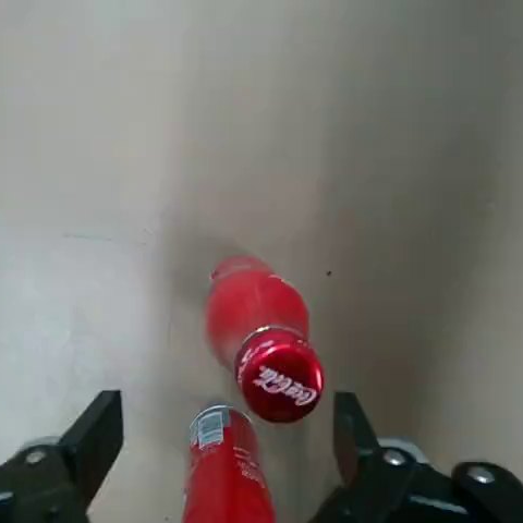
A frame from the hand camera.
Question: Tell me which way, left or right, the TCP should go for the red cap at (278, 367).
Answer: Relative to my fingers, the red cap at (278, 367) is on my right.

